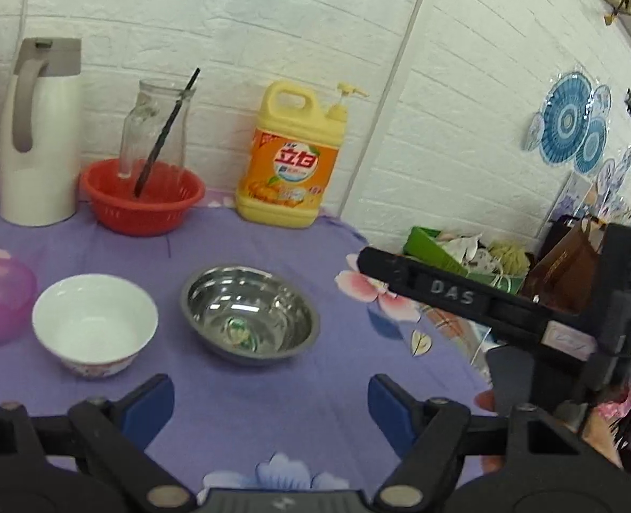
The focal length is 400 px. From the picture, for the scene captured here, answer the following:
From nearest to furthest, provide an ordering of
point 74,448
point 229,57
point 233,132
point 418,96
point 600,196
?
point 74,448, point 229,57, point 233,132, point 418,96, point 600,196

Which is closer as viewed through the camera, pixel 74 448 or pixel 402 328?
pixel 74 448

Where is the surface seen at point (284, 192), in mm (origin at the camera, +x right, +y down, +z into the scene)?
(-49, -106, 647)

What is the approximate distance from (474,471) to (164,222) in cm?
49.3

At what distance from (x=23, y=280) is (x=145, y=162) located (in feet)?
0.800

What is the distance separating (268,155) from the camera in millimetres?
612

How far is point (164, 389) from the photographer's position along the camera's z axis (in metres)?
0.122

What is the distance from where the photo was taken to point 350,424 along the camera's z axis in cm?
36.3

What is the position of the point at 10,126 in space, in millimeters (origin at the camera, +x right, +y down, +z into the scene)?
(-378, -174, 372)

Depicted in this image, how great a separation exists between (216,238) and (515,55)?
834 millimetres

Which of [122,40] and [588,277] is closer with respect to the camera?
[122,40]

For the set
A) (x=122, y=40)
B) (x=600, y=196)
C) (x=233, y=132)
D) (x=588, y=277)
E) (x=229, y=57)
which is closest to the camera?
(x=122, y=40)

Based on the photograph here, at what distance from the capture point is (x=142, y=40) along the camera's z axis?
0.516 meters

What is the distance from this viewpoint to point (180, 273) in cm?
47.8

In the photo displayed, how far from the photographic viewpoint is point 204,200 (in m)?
0.669

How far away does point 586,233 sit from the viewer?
899 millimetres

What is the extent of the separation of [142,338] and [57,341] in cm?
8.1

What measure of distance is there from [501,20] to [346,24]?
418mm

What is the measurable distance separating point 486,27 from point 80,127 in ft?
2.745

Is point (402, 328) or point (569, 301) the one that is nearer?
point (402, 328)

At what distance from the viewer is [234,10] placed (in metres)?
0.549

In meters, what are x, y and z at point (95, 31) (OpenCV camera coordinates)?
(-0.329, -0.357, 0.474)

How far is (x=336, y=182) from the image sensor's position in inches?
32.40
